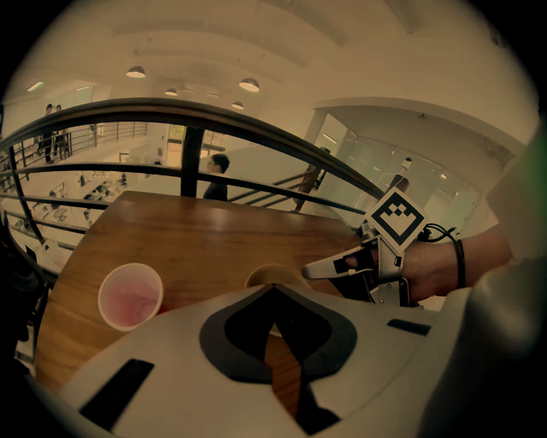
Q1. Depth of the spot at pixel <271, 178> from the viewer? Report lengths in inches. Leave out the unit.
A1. 82.4

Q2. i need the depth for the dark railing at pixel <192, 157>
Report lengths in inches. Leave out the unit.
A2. 14.9

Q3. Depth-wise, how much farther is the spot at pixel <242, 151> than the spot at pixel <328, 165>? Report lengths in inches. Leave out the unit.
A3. 46.6

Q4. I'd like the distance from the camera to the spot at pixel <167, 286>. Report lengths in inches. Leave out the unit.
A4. 6.4

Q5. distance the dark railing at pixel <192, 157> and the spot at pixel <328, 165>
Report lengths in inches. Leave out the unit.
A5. 22.9

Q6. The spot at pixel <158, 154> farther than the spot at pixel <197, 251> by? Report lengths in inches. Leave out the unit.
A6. 155.3

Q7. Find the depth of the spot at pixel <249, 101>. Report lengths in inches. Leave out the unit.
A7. 176.4

